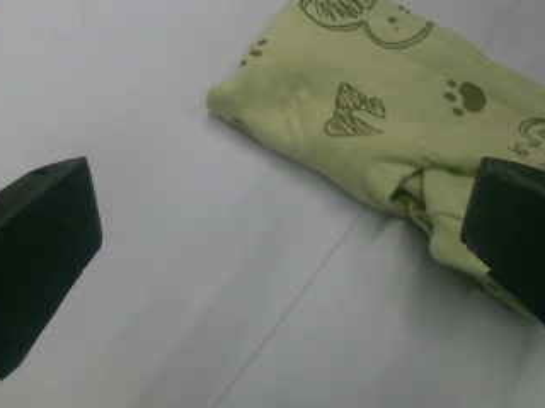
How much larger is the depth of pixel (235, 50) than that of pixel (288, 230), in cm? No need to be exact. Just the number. 6
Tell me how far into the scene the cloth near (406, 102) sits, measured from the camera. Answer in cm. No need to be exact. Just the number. 22
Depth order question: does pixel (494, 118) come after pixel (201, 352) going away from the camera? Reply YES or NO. YES
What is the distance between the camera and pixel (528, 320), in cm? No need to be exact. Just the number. 19
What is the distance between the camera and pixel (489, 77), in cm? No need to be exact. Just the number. 24
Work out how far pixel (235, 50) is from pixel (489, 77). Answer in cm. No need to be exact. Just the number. 17
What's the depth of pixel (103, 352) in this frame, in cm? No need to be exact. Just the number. 16
